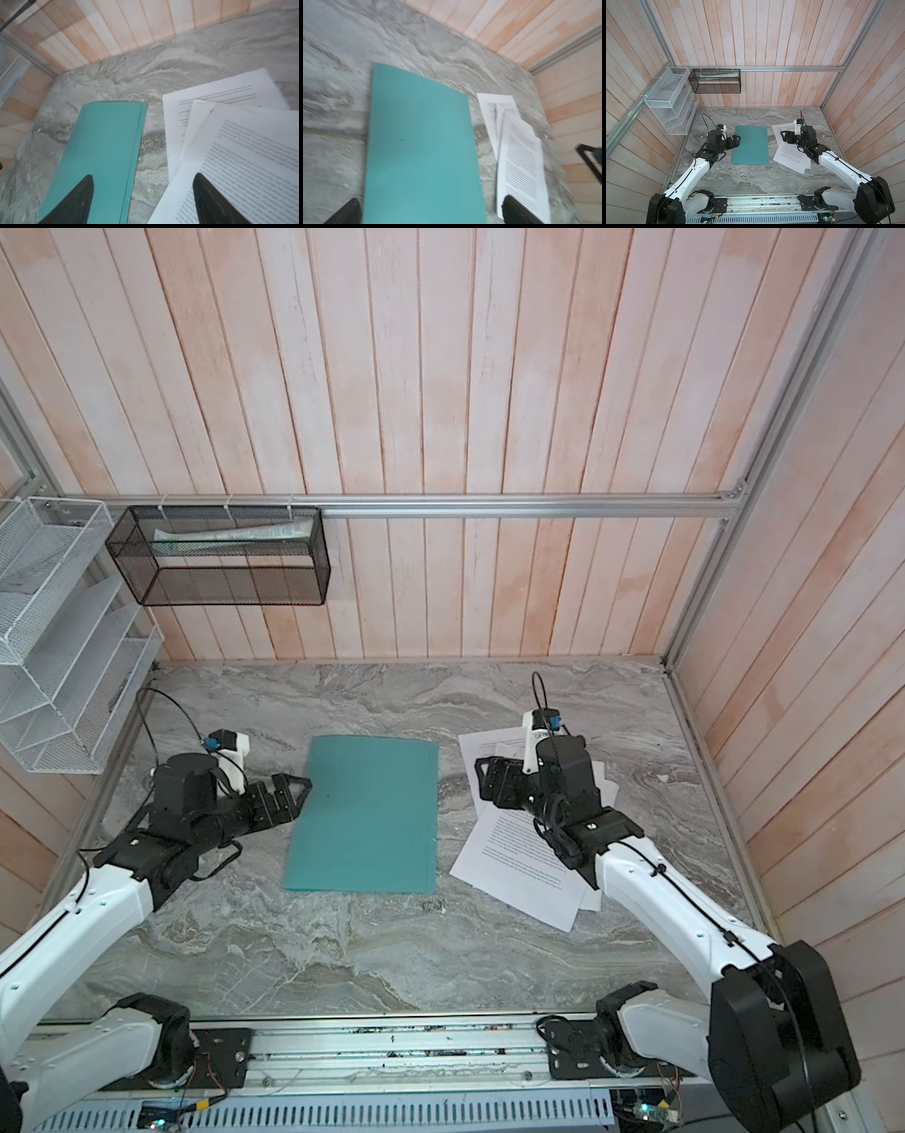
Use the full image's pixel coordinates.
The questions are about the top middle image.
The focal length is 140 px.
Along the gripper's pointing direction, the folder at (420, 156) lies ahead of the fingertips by 157 mm.
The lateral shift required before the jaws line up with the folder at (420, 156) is 17 mm left.
